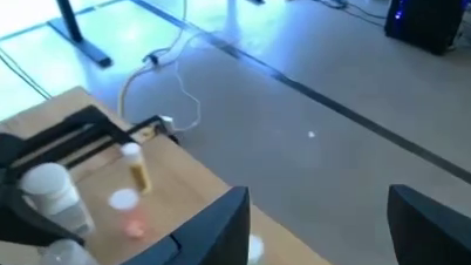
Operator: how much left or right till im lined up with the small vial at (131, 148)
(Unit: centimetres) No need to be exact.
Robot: left: 19 cm
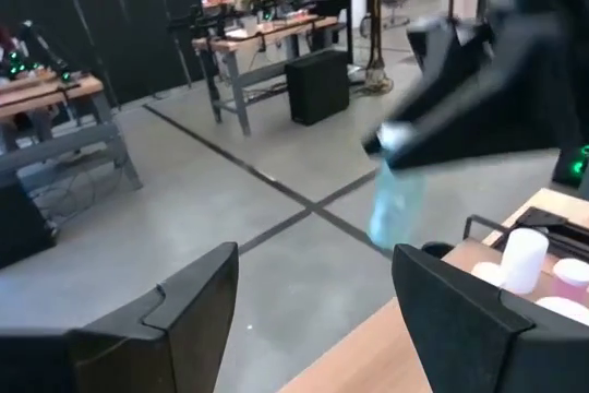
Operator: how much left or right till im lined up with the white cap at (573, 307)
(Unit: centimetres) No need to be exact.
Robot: right: 18 cm
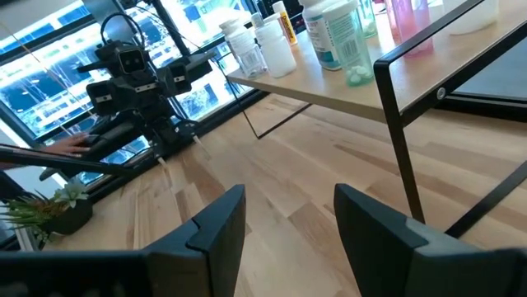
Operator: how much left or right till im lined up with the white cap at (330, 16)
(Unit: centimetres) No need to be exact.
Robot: right: 4 cm
